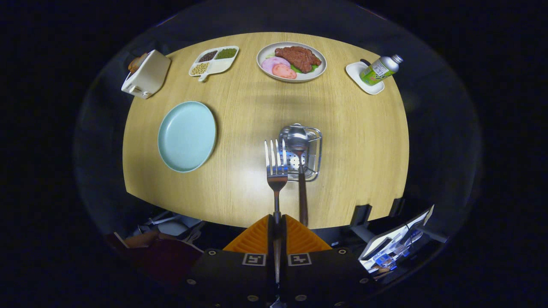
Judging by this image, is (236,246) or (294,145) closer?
(236,246)

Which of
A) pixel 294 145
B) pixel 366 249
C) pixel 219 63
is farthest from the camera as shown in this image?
pixel 366 249

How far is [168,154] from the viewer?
0.316 m

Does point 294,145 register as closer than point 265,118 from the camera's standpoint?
Yes

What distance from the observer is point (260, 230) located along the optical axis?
104 mm

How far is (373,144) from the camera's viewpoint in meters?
0.321

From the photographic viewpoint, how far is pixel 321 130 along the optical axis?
1.051 feet

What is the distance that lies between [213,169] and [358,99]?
45.0 cm

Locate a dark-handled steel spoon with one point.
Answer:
(299, 163)

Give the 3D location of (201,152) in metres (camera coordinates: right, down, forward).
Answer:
(-0.192, -0.019, 0.316)

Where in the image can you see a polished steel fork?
(275, 164)

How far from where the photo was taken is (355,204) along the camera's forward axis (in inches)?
12.96

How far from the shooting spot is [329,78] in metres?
0.317

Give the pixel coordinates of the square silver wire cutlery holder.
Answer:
(314, 147)

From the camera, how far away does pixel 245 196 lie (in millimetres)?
329

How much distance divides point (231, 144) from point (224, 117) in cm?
8.3

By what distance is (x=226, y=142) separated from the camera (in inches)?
12.74

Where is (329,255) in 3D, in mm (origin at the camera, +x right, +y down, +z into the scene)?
(31, 66, 60)

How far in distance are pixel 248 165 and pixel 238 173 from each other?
0.111ft

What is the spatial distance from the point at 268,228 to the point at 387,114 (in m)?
0.471
